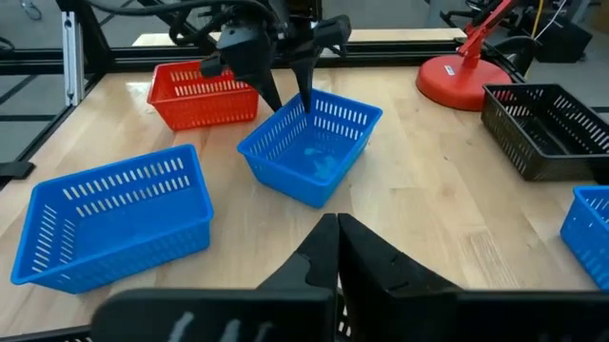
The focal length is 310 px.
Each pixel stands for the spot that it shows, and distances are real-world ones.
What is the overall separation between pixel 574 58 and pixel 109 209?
10.257 ft

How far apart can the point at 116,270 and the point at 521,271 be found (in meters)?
0.368

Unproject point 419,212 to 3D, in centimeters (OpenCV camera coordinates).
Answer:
(12.3, 4.2, 33.8)

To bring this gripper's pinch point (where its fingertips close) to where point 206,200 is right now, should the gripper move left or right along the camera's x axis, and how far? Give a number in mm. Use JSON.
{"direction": "left", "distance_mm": 99}

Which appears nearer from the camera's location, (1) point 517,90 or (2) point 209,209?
(2) point 209,209

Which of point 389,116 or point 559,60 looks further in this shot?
point 559,60

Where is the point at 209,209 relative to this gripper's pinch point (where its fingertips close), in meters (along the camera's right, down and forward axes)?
(-0.095, 0.013, 0.160)

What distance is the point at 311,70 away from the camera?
0.360 m

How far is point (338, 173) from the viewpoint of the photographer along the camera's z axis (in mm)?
313

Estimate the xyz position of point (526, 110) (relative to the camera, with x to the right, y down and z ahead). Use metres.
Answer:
(0.322, -0.093, 0.448)

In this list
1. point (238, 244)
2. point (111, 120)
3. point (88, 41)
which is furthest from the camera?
point (88, 41)

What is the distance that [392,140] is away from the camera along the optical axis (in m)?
0.426

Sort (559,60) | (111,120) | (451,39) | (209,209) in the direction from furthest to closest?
(559,60) > (451,39) > (111,120) > (209,209)

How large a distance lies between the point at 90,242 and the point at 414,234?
0.329m

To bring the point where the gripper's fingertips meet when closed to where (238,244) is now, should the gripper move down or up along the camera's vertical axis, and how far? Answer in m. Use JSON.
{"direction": "down", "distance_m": 0.053}

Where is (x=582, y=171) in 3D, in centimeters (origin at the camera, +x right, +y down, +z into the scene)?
(31.4, -0.3, 34.8)

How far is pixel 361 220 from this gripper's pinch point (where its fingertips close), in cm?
22.9

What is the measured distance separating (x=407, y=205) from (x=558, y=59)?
2.833m

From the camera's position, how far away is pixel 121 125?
1.491 ft

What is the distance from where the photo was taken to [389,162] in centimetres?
39.3

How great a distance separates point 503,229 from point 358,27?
9.264 ft

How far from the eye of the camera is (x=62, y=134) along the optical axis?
1.444 feet

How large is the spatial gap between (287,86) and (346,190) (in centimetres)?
25.1

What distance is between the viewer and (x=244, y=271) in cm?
29.0

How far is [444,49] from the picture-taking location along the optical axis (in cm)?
59.2

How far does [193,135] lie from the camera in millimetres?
437

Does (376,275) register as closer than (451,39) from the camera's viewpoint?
Yes
